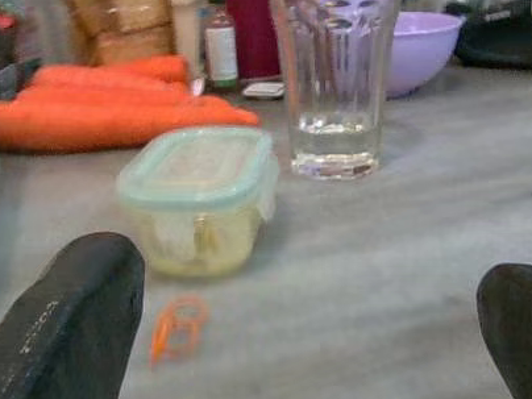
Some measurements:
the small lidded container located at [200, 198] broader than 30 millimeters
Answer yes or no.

Yes

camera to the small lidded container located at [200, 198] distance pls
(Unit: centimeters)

Maybe 21.9 centimeters.

